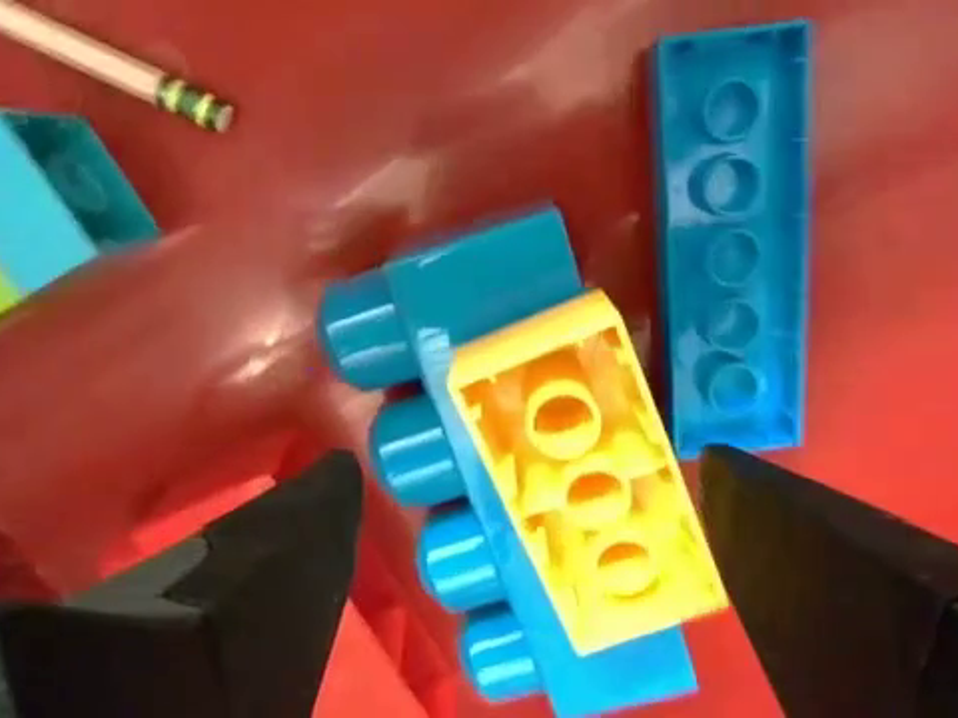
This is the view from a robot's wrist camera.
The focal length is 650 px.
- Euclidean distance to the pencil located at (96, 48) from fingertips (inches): 5
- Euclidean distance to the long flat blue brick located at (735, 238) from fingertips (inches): 3
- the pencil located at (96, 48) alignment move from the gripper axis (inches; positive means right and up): (-4, 3)
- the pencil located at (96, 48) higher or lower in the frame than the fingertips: higher
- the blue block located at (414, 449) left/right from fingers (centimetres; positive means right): -2
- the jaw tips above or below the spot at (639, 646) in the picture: above
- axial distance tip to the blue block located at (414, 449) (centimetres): 2
